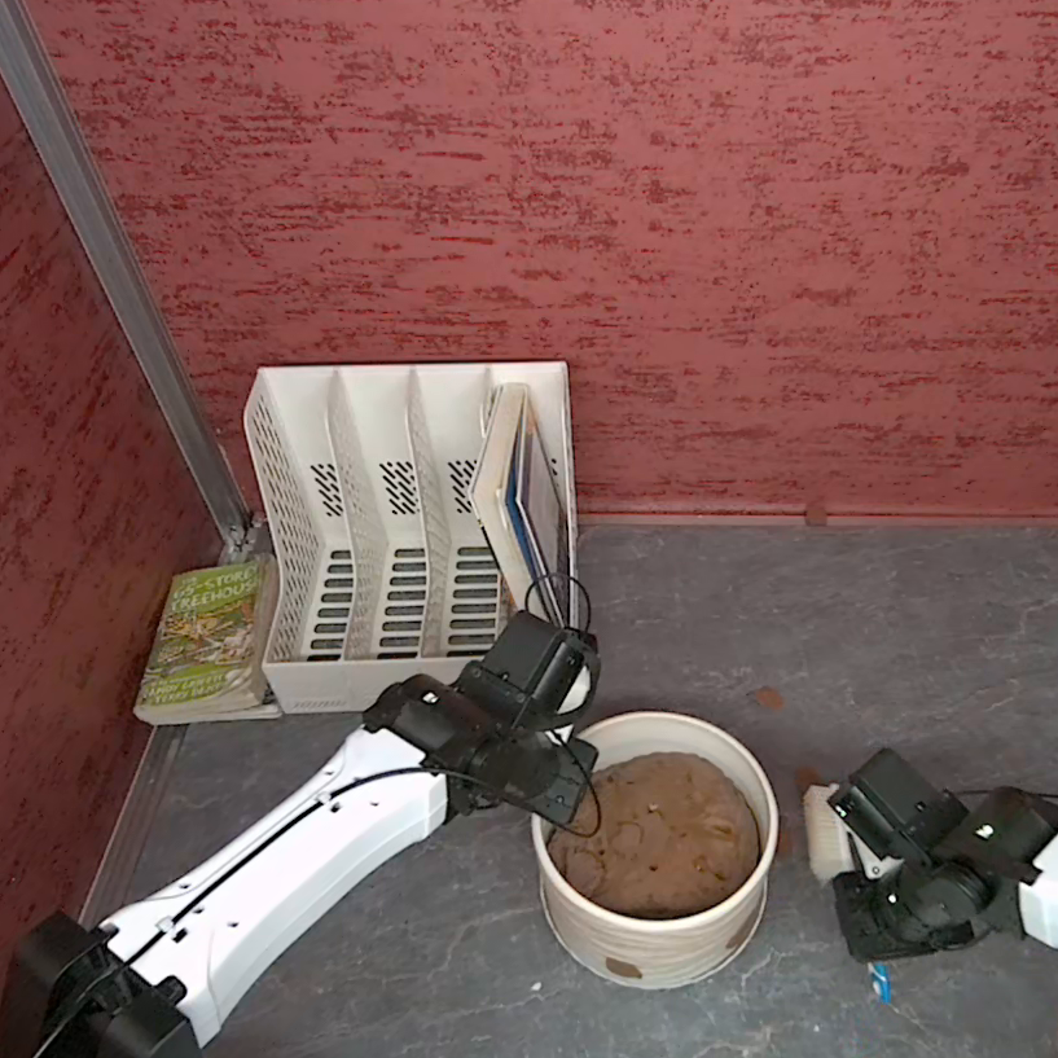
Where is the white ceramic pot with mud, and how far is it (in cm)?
(655, 877), 80.8 cm
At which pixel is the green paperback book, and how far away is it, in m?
(209, 661), 1.044 m
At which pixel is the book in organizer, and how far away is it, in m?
(521, 500), 0.910 m
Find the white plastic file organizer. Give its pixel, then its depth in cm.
(376, 566), 117.6 cm
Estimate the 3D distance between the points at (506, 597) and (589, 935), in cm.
40.4
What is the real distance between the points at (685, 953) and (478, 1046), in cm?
21.5
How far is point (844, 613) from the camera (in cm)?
115.3
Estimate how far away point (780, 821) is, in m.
0.778
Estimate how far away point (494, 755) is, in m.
0.577
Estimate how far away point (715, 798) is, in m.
0.849
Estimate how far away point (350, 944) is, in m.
0.884
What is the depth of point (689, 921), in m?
0.725
